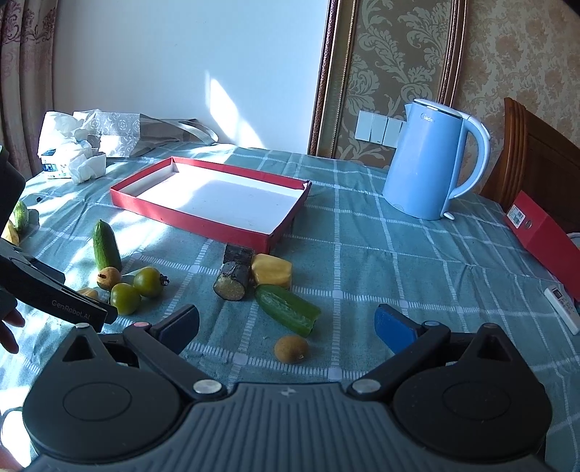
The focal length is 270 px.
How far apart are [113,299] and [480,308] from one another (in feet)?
1.538

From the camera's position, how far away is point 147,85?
2.612 ft

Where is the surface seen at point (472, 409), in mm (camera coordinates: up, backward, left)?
(-36, -40, -40)

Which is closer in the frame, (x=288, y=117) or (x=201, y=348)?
(x=201, y=348)

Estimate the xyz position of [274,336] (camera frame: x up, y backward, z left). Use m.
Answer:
(-0.095, -0.263, 0.013)

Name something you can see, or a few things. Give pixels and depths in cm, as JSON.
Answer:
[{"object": "small brown fruit", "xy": [291, 348], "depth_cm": 23.0}]

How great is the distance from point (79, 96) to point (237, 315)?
1.266 m

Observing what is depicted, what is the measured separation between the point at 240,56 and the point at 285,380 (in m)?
0.889

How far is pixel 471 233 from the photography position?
1.596ft

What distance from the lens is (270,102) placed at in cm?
80.3

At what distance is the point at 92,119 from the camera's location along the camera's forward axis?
22.05 inches

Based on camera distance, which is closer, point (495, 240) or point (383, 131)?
point (495, 240)

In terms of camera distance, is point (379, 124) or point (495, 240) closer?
point (495, 240)

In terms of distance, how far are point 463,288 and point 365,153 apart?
1.803 feet

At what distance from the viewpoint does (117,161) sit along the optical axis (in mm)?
587

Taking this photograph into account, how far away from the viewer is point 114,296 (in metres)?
0.239

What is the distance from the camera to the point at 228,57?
2.383ft

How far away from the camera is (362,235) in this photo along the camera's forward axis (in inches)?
16.82
